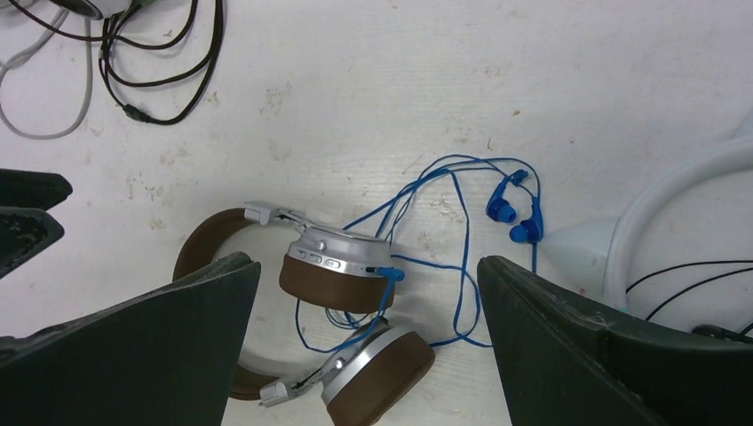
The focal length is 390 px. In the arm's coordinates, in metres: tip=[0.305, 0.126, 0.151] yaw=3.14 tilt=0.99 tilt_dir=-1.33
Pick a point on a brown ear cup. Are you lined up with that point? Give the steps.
Brown ear cup: pixel (393, 372)
Going straight down, the gripper lands at: (436, 250)
Offset right in the picture ≈ -0.014 m
Offset up in the picture ≈ -0.070 m
Picture right, in the arm's axes = (cos(yaw), sin(yaw)) = (cos(3.14), sin(3.14)) = (-1.000, 0.002)
Picture up, in the arm's axes = (-sin(yaw), cos(yaw)) = (-0.002, -1.000)
Move = offset right × picture right + offset up × picture up = -0.014 × (-1.000, 0.002) + (-0.070) × (-0.002, -1.000) = (0.014, 0.070) m
Target = tip + move = (0.305, 0.126) + (0.014, 0.070) = (0.319, 0.196) m
Distance to move = √(0.014² + 0.070²) = 0.071 m
Lined up (within 0.02 m)? 0.071 ≥ 0.02, so no
